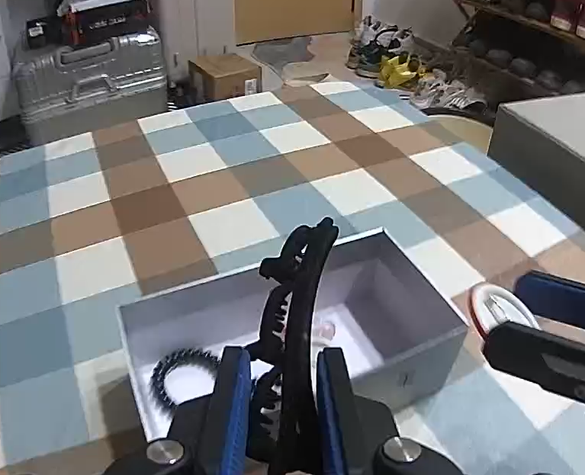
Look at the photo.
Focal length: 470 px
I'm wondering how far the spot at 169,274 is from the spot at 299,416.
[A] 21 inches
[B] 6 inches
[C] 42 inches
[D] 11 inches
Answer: [D] 11 inches
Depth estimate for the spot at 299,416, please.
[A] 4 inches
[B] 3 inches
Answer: [A] 4 inches
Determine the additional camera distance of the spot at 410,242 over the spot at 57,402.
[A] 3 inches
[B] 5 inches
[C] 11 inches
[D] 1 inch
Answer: [B] 5 inches
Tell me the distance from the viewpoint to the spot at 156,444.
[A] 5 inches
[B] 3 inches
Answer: [B] 3 inches
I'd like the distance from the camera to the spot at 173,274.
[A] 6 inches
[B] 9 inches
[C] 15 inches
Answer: [C] 15 inches
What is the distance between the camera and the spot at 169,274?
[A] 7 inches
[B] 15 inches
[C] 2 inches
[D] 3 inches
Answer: [B] 15 inches
